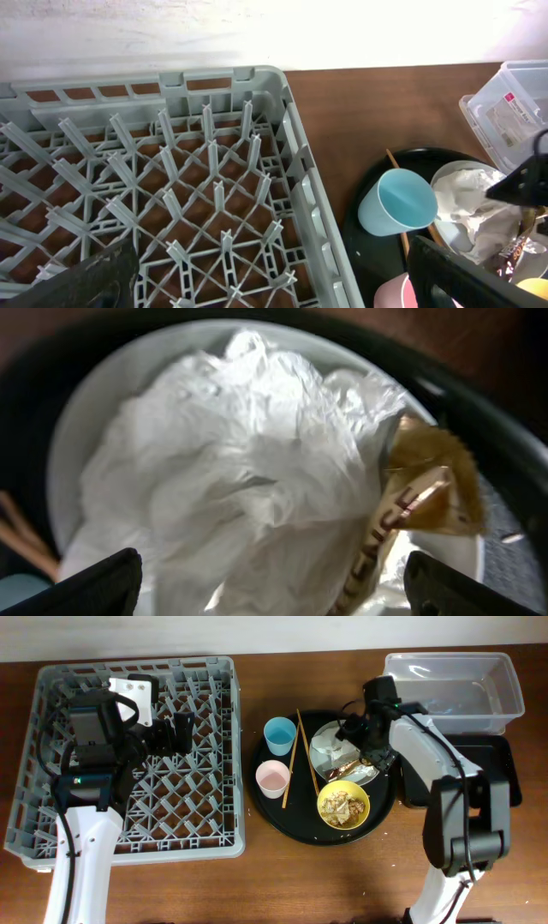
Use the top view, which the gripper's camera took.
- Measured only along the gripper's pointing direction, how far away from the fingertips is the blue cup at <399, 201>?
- About 23.2 centimeters along the axis.
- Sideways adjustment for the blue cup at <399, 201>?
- Estimate: 16.5 centimeters to the right.
